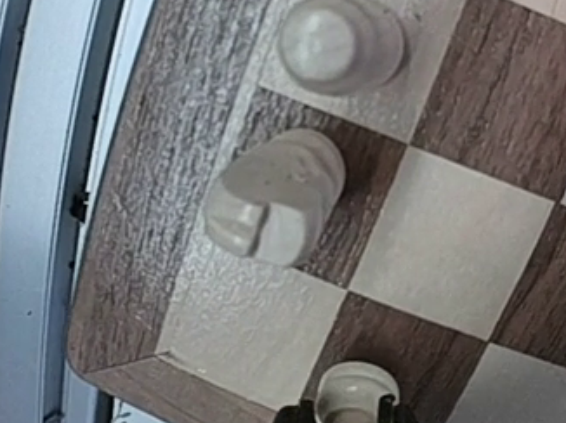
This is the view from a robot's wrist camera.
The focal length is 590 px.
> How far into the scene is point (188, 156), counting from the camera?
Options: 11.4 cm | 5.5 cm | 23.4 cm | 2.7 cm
11.4 cm
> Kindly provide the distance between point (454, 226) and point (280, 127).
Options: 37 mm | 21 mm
37 mm
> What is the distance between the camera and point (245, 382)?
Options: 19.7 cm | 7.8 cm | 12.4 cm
12.4 cm
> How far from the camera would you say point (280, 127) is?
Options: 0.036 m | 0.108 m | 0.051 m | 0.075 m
0.108 m
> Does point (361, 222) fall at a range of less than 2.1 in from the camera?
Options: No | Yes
No
